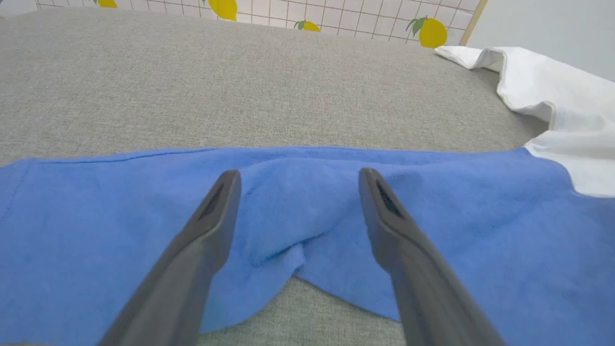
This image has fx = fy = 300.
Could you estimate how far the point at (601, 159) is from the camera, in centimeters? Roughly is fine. 22
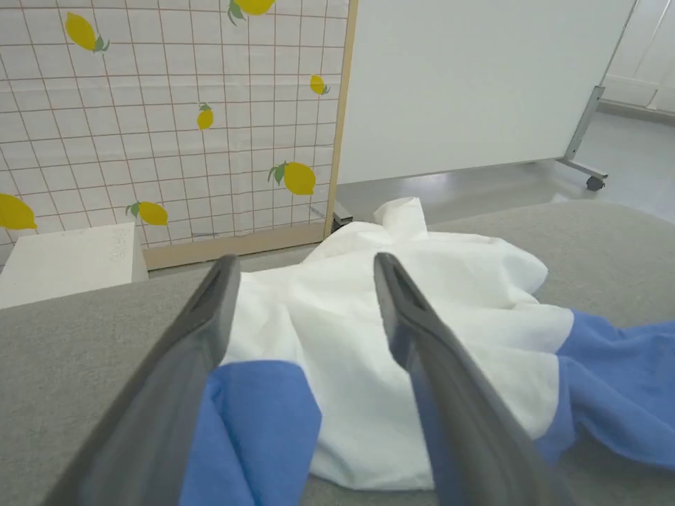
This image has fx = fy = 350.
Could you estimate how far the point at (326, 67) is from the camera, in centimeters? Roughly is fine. 69
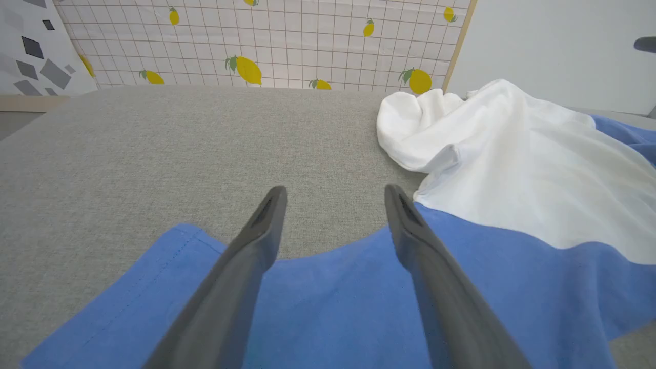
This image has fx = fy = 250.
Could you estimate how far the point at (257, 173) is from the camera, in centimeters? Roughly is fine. 22
